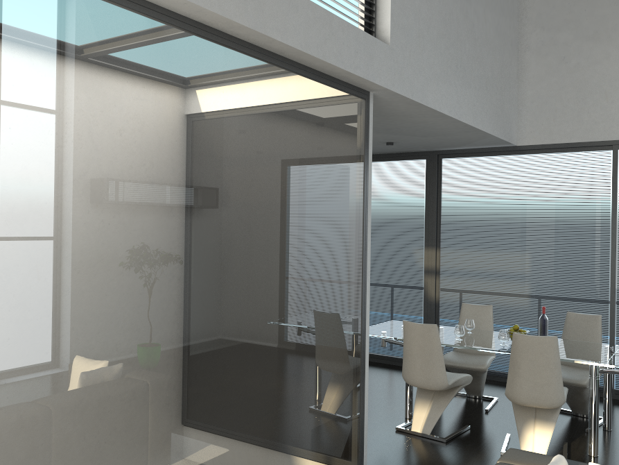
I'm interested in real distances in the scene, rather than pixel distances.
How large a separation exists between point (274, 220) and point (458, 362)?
334 cm

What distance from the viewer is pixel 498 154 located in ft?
23.6

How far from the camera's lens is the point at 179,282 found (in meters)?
2.82

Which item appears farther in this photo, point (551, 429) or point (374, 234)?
point (374, 234)

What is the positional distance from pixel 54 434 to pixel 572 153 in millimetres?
6092

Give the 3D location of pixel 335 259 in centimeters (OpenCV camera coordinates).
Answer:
(17, 17, 399)

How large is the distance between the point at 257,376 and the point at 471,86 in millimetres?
3646

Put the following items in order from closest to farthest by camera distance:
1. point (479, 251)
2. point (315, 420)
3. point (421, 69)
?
1. point (315, 420)
2. point (421, 69)
3. point (479, 251)

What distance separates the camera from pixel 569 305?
6768mm

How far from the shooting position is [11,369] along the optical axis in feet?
7.01

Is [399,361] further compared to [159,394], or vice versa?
[399,361]

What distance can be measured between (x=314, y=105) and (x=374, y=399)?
11.8 feet

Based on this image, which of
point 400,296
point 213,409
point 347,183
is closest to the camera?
point 213,409

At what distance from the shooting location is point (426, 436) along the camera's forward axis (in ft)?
16.9

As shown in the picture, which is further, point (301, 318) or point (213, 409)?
point (301, 318)

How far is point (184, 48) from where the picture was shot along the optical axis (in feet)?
9.21

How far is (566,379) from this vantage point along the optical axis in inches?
215

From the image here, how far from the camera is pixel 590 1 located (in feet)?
21.7

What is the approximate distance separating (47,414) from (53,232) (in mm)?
674

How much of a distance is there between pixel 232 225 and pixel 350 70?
1339 mm

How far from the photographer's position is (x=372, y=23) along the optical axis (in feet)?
14.0

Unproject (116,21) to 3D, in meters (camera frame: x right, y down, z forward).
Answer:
(-0.79, -0.86, 2.48)

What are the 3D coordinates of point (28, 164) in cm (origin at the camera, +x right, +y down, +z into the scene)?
(-100, -24, 217)
